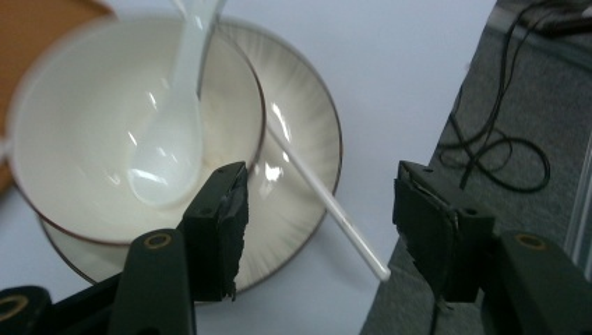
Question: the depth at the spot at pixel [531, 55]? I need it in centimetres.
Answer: Approximately 104.3 cm.

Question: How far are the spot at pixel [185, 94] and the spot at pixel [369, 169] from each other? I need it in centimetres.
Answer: My estimate is 13.0 cm.

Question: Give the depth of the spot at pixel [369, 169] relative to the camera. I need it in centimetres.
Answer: Approximately 21.5 cm.

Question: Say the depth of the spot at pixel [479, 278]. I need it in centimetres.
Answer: The depth is 7.1 cm.

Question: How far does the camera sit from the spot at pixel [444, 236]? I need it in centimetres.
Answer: I'd estimate 7.2 cm.

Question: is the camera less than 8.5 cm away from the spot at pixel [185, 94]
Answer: no

